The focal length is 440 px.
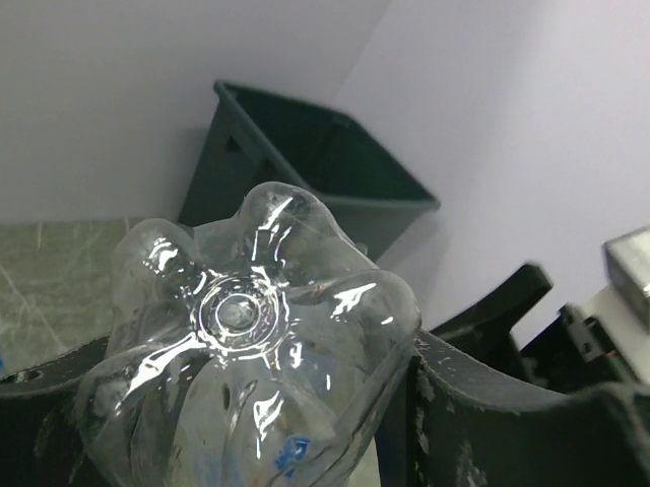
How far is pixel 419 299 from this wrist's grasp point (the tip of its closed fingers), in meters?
0.75

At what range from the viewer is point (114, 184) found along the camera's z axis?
743 millimetres

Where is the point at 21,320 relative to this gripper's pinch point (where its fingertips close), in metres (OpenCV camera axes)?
(-0.392, 0.085, 0.410)

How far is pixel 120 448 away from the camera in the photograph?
0.248ft

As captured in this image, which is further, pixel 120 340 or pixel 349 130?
pixel 349 130

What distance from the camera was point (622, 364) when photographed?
23.8 cm

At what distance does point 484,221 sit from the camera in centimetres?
77.5

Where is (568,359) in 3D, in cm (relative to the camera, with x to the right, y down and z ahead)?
(14.5, 7.0, 27.0)

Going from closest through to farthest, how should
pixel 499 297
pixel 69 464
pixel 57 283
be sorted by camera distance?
pixel 69 464, pixel 499 297, pixel 57 283

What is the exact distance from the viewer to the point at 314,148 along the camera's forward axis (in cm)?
83.4

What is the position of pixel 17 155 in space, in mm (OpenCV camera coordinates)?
(-444, -127, 602)

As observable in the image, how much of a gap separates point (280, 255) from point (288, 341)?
0.02 m

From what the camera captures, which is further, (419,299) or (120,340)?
(419,299)

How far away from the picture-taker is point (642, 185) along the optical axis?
25.11 inches

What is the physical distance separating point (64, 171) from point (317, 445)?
730 millimetres

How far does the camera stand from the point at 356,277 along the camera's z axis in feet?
0.32

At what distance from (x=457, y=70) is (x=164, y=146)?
53.3 centimetres

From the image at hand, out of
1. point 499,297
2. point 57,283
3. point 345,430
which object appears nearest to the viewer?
point 345,430

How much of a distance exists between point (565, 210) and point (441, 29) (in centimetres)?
38.1

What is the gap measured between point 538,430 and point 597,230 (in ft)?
2.42

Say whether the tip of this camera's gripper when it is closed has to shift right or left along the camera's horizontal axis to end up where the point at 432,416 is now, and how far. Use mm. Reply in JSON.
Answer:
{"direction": "right", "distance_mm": 32}

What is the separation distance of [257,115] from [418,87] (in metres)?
0.33

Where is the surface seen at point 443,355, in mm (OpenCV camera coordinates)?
(24, 23, 90)

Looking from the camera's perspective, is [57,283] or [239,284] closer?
[239,284]

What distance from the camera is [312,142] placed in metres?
0.82

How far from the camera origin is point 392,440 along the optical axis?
3.80 inches

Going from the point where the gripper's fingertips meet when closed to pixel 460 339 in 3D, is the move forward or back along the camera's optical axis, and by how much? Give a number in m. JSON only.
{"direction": "forward", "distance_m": 0.141}
